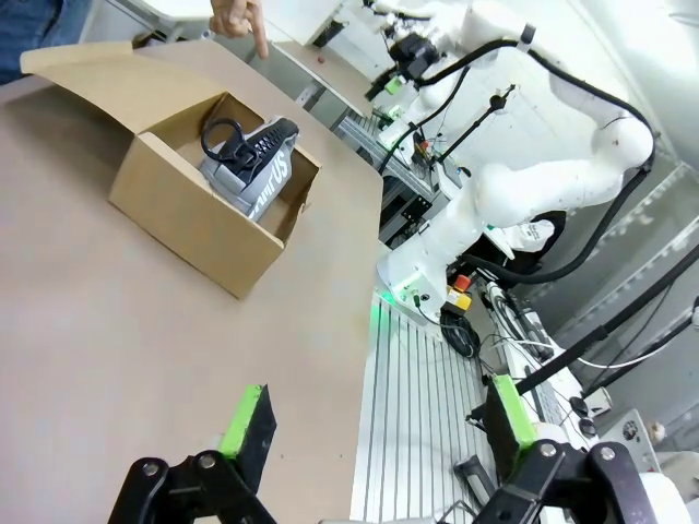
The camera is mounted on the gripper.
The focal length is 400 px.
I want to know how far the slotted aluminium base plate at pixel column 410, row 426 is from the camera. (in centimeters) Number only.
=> 69
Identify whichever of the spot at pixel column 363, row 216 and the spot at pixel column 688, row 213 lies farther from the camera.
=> spot at pixel column 688, row 213
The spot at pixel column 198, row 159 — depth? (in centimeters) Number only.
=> 51
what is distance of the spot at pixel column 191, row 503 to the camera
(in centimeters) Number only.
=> 9
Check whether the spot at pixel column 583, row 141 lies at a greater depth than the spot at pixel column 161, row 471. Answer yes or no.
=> Yes.
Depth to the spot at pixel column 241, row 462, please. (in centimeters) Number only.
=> 10
